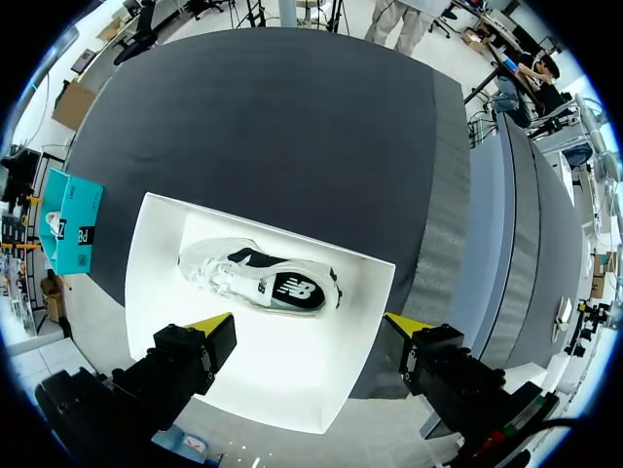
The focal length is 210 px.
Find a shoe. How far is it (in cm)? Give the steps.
Pixel: (230, 267)
Opposite edges: (250, 304), (267, 254)
Size in pixels = sqrt((267 - 250)**2 + (304 - 254)**2) = 53 px
Real size ~ 8.0 cm
Depth = focal length * real size / size in pixels = 210 * 8.0 / 53 = 31.7 cm
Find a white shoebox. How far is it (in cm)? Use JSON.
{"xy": [288, 375], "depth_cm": 36.2}
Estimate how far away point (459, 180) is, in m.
0.391
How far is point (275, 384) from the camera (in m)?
0.358
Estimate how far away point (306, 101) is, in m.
0.393
